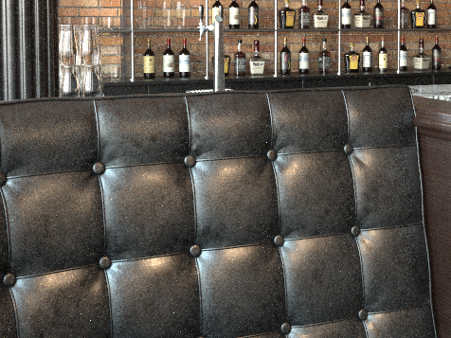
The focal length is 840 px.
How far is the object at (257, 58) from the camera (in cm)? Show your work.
Edges: (257, 40), (256, 76)
Physical size ≈ 29.0 cm
Apparent size = sqrt((257 - 256)^2 + (76 - 40)^2) = 36 px
Distance from the camera = focal length * physical size / apparent size = 840 * 29.0 / 36 = 676.7 cm
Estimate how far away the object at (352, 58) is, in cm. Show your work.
Edges: (350, 42), (352, 73)
Physical size ≈ 25.8 cm
Apparent size = sqrt((352 - 350)^2 + (73 - 42)^2) = 31 px
Distance from the camera = focal length * physical size / apparent size = 840 * 25.8 / 31 = 699.1 cm
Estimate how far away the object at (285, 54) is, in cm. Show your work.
Edges: (284, 37), (284, 75)
Physical size ≈ 30.6 cm
Apparent size = 75 - 37 = 38 px
Distance from the camera = focal length * physical size / apparent size = 840 * 30.6 / 38 = 676.4 cm
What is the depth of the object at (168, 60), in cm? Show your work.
Edges: (169, 39), (169, 78)
Physical size ≈ 29.6 cm
Apparent size = 78 - 39 = 39 px
Distance from the camera = focal length * physical size / apparent size = 840 * 29.6 / 39 = 637.5 cm
